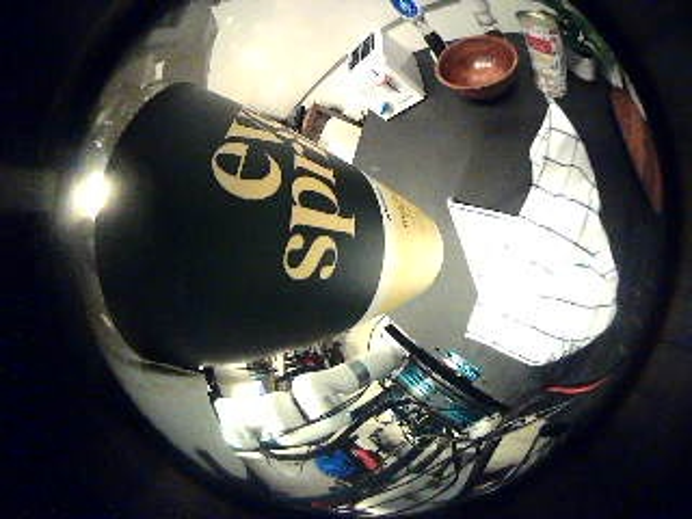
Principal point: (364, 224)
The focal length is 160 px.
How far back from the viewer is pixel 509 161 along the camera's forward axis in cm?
24.0

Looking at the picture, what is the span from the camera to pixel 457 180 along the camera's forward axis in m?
0.322

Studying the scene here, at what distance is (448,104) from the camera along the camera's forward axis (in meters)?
0.344

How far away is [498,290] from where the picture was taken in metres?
0.221

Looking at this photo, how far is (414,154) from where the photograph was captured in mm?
415

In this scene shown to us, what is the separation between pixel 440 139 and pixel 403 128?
0.142 metres

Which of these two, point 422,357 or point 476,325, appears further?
point 422,357

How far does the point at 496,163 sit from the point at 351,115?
4.427 ft

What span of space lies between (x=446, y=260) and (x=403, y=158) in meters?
0.296

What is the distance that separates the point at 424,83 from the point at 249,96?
5.143 feet

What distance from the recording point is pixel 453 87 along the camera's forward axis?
0.239 metres

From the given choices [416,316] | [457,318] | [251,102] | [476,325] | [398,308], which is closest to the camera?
[476,325]

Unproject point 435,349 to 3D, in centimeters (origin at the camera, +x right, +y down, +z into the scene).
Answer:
(15.2, 29.6, 29.3)

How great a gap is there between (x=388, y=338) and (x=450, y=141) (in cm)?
60.7

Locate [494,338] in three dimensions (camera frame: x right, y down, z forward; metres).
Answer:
(0.220, 0.209, 0.197)

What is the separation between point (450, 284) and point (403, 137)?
0.417m

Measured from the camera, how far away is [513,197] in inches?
9.16

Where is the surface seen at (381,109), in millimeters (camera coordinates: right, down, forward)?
(36, -340, 434)

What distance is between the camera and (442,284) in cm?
31.7

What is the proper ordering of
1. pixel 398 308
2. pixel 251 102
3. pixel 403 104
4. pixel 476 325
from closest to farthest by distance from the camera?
pixel 476 325, pixel 398 308, pixel 403 104, pixel 251 102

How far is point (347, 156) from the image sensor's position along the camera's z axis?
1.051 metres

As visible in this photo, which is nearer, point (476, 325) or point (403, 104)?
point (476, 325)

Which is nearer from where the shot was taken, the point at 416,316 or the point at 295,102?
the point at 416,316
